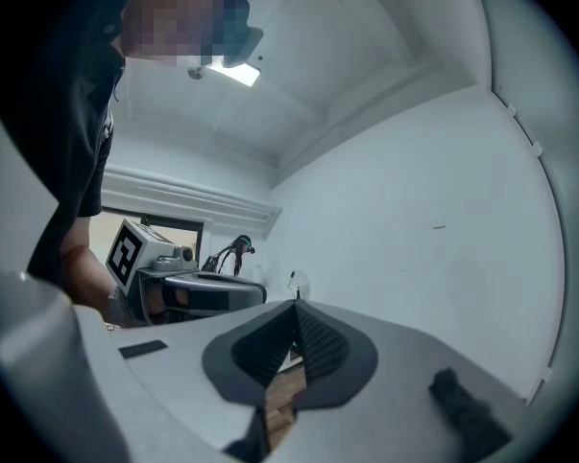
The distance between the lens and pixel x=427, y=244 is 0.8 meters.
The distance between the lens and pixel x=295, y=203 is 2.2 meters.
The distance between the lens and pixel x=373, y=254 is 1.2 meters.
